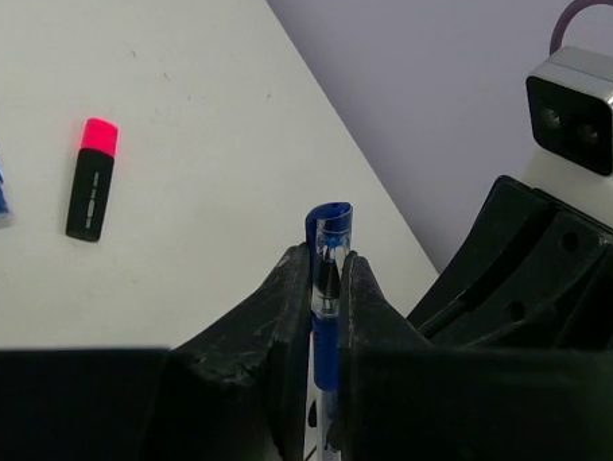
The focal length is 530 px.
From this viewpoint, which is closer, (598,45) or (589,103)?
(589,103)

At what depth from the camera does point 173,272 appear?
0.44 metres

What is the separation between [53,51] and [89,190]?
142 millimetres

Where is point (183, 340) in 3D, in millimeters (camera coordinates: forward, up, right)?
(421, -84, -94)

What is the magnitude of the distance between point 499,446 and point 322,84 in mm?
794

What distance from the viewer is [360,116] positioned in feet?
2.54

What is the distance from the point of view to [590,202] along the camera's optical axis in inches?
8.00

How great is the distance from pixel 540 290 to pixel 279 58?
59.0cm

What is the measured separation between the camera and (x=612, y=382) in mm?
32

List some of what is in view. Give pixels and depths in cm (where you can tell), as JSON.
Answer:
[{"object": "pink-black highlighter", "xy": [93, 178], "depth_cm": 41.2}, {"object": "blue-capped marker", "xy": [326, 351]}]

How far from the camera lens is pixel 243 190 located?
1.782 ft

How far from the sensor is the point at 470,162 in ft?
2.32

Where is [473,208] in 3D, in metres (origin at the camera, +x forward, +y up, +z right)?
(0.722, 0.031, 0.233)

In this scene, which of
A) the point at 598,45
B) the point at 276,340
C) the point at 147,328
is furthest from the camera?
the point at 598,45

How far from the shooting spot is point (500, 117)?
26.32 inches

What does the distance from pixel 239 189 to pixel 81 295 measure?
7.91 inches

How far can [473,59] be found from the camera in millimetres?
665

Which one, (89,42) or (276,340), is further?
(89,42)
